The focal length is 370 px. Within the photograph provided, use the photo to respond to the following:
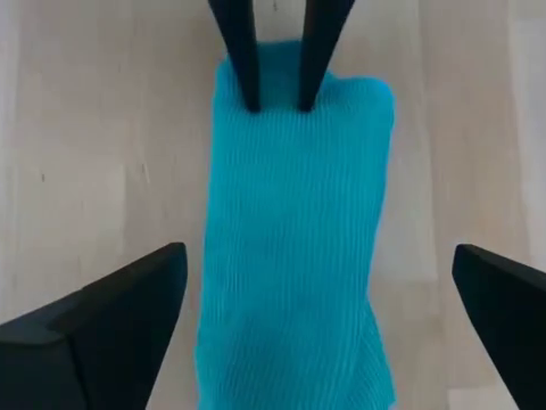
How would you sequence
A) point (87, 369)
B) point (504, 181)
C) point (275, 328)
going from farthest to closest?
point (504, 181) > point (275, 328) > point (87, 369)

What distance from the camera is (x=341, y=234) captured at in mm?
157

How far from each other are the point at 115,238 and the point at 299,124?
0.09 m

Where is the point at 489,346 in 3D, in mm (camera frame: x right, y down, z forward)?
(48, 32, 81)

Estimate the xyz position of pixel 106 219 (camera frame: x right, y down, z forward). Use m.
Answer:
(-0.070, 0.006, 0.156)

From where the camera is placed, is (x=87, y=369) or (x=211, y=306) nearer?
(x=87, y=369)

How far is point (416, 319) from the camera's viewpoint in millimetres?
169

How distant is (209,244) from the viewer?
0.15 meters

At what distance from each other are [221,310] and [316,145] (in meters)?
0.08

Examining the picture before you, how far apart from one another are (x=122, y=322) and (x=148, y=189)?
9.6 cm

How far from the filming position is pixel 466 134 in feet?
0.60

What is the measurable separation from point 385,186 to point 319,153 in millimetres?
36

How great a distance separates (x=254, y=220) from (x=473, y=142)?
11.9 centimetres

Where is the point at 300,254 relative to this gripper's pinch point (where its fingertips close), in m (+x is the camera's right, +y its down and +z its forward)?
(0.000, 0.002, 0.046)

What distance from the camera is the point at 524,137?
18.9 centimetres

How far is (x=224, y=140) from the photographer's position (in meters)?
0.16

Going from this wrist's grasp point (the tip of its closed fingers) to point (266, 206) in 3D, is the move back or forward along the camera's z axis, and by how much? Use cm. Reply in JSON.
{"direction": "forward", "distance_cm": 4.7}

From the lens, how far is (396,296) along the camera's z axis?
169mm

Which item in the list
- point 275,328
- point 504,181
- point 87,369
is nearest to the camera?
point 87,369

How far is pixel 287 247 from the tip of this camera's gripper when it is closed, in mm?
46

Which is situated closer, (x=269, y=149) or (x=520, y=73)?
(x=269, y=149)

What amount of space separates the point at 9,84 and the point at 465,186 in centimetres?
21.3

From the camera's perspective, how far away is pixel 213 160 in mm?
162

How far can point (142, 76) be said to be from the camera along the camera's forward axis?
16.6cm

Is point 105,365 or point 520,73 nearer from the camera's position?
point 105,365

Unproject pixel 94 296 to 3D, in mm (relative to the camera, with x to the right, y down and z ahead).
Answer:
(-35, 18, 72)

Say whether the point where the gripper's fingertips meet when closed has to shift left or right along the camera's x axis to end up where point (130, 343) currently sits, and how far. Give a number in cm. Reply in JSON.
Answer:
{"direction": "left", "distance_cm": 4.0}
